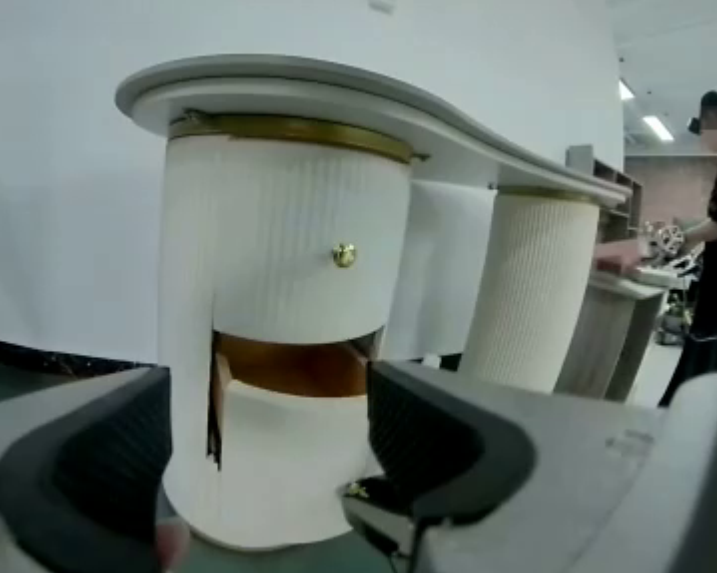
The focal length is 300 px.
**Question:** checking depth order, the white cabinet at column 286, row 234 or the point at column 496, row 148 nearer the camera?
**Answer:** white cabinet at column 286, row 234

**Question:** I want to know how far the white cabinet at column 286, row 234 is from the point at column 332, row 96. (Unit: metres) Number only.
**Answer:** 0.140

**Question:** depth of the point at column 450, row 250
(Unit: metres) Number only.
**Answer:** 1.093

